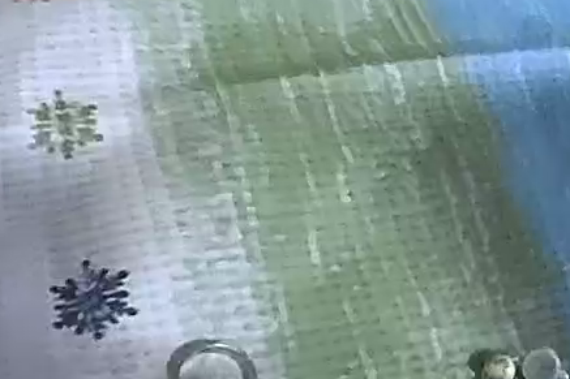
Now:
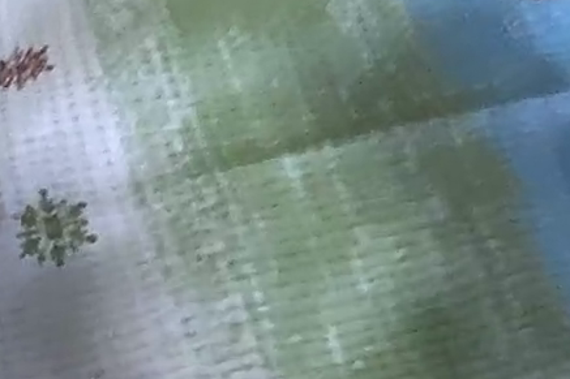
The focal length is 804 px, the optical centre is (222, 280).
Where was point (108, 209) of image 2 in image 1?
[117, 111]
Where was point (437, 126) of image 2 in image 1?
[425, 68]
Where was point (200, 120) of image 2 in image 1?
[207, 42]
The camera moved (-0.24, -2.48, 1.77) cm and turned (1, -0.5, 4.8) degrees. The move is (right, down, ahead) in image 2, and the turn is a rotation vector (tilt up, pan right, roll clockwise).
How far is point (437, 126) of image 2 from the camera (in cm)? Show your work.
Match in image 1: (425, 68)
Lens distortion: too large to triangulate
Depth by eye ≈ 24.1 cm
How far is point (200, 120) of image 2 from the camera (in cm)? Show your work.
Match in image 1: (207, 42)
Lens distortion: too large to triangulate
Depth by eye ≈ 23.8 cm
